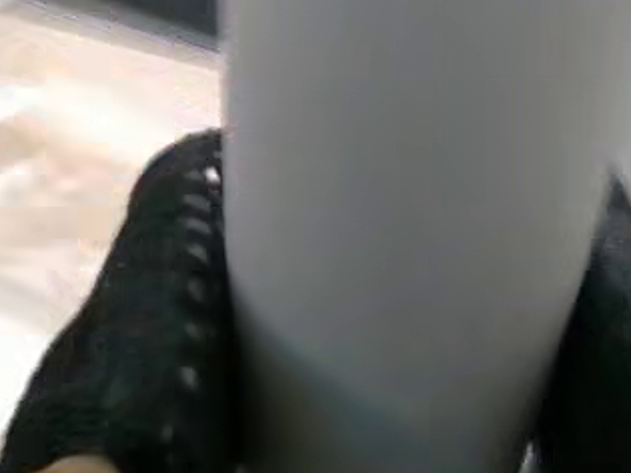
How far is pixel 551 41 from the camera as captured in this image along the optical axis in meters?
0.053

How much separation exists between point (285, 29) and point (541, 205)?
0.071ft

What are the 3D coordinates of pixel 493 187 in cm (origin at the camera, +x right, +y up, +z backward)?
(1.2, 0.3, -5.5)

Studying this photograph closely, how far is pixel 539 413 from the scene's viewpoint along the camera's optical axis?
0.075 meters

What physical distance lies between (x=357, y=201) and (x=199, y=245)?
1.9 centimetres

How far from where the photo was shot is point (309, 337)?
0.063m

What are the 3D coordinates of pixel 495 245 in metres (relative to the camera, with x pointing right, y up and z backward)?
(0.013, -0.001, -0.057)

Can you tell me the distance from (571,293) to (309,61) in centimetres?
2.9

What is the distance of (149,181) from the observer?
77 mm

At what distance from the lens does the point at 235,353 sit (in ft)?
0.230

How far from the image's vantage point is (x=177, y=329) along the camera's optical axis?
2.47 inches

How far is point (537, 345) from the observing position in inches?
2.59

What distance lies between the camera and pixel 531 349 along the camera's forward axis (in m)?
0.065

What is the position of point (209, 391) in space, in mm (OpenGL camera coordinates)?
(-8, -12, -63)

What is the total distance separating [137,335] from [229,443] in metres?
0.013

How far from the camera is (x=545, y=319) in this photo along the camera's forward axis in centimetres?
6.4
